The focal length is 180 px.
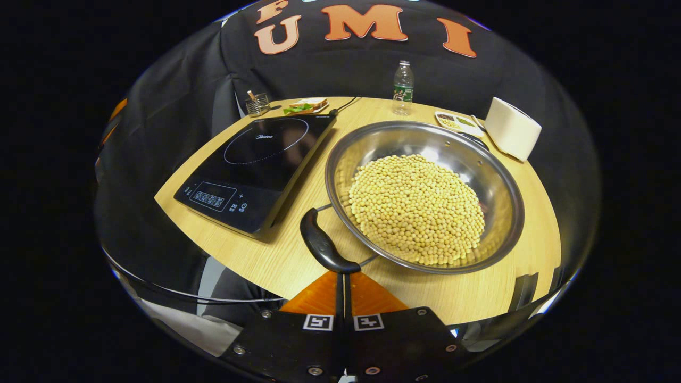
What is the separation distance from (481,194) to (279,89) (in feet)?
3.393

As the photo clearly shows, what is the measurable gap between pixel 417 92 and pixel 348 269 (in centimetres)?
81.1

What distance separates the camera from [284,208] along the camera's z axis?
249mm

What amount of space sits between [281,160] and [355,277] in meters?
0.220

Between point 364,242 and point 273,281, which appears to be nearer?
point 364,242

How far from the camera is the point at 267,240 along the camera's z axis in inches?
8.33

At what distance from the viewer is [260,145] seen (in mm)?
294

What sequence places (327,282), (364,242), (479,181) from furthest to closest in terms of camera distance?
(479,181) > (364,242) > (327,282)

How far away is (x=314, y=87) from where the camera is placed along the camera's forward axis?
0.695 m

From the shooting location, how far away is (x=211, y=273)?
76.1cm

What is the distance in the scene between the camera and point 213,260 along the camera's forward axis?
2.726ft

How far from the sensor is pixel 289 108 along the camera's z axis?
484 mm

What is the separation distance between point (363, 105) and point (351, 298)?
2.141 ft

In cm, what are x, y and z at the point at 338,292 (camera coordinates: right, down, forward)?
(-0.2, 7.1, 9.5)

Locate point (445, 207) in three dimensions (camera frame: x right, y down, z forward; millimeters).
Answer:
(147, 19, 210)

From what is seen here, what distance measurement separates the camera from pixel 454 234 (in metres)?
0.180

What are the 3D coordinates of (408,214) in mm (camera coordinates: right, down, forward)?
(88, 27, 211)

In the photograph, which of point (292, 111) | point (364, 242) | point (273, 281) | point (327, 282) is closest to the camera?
point (327, 282)

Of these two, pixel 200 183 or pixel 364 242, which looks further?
pixel 200 183

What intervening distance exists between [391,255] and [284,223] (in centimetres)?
16.2

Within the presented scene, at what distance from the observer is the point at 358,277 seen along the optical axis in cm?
11.5

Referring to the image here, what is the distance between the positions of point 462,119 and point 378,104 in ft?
1.053

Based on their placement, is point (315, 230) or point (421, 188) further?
point (421, 188)
